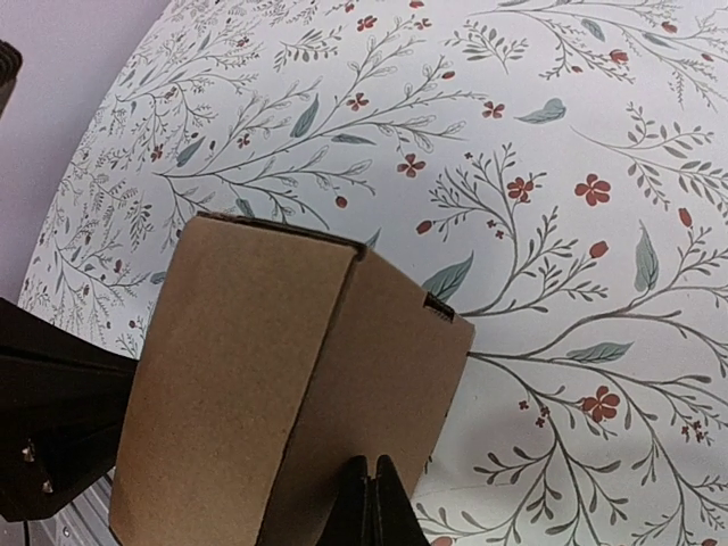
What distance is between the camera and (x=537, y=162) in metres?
0.172

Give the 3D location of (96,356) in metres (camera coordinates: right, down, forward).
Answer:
(-0.083, 0.026, 0.097)

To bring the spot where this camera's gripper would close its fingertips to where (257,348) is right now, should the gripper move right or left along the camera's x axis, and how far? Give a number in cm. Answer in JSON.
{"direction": "left", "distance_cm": 2.4}

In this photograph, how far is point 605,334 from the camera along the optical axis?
0.141m

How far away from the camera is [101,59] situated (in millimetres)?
420

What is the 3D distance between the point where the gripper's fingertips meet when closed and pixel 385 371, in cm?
2.8

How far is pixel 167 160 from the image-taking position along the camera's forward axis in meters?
0.289

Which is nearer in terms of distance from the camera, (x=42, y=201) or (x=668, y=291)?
(x=668, y=291)

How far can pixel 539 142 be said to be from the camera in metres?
0.173

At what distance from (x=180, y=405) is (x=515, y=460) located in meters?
0.131

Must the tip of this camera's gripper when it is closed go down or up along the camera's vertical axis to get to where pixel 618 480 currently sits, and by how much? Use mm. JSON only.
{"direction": "down", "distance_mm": 34}

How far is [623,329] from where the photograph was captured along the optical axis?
0.452 ft

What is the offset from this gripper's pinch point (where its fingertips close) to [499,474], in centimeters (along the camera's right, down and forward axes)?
(5.6, 3.3, 4.9)

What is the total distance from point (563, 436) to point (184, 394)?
14.1 centimetres

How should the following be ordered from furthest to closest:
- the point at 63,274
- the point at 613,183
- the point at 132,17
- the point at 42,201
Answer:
the point at 132,17 → the point at 42,201 → the point at 63,274 → the point at 613,183

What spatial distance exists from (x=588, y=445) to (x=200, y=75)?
1.308 ft

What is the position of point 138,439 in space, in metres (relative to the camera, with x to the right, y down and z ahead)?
(-0.063, 0.047, 0.089)

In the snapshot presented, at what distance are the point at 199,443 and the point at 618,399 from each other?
6.03 inches

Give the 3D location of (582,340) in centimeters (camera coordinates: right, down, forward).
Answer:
(9.1, 2.9, 14.4)

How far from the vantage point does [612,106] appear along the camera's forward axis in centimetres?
16.2

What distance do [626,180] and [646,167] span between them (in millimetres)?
14

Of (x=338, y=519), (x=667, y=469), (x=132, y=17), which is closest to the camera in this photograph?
(x=338, y=519)

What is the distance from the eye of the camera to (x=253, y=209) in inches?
9.13

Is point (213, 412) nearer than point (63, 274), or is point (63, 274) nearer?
point (213, 412)

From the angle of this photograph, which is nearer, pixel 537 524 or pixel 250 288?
pixel 250 288

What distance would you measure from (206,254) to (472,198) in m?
0.130

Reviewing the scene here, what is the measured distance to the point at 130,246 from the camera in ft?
0.912
